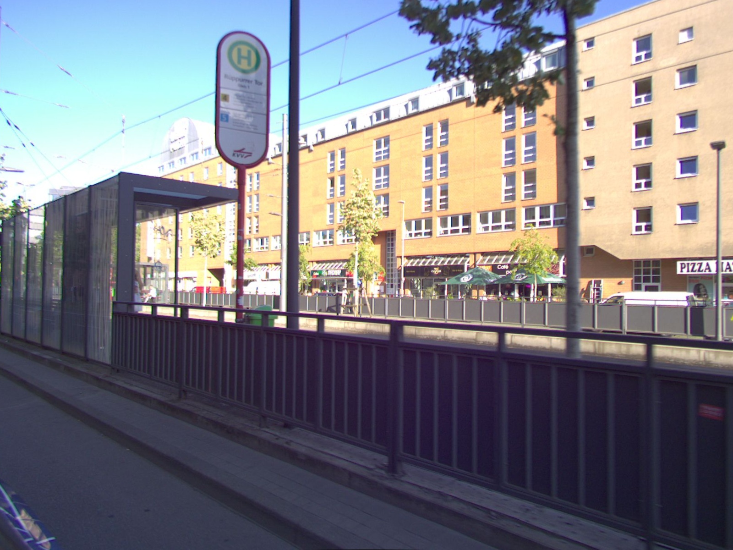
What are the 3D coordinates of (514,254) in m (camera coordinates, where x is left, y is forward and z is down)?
(-9.57, 29.43, -1.31)

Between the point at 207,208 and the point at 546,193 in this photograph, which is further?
the point at 546,193

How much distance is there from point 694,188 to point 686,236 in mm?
2804

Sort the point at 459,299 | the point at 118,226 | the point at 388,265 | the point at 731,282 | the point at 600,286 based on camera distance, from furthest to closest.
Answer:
1. the point at 388,265
2. the point at 459,299
3. the point at 600,286
4. the point at 731,282
5. the point at 118,226

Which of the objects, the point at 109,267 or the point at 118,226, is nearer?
the point at 118,226

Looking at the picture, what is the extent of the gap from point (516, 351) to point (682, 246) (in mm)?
22810

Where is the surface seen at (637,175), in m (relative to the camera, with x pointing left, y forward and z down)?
(-18.85, 31.57, -6.69)

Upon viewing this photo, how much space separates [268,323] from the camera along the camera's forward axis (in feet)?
60.3

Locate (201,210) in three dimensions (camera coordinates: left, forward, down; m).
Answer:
(3.05, 8.49, -1.17)

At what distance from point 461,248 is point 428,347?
27.6 meters

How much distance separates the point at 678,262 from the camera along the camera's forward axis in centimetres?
2769

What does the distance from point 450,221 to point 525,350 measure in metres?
29.5

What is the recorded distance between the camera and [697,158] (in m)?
27.1

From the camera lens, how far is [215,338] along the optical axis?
47.6 ft

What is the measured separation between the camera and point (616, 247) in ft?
98.1

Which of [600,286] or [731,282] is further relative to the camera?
[600,286]

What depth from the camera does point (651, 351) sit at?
9.55 m

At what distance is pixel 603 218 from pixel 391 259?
2093cm

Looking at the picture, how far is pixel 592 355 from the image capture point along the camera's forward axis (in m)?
10.2

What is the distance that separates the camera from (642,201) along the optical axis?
2897 cm

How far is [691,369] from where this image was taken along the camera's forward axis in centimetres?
859

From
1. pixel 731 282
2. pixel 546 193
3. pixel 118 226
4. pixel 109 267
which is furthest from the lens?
pixel 546 193

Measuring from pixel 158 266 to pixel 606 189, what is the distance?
102 ft
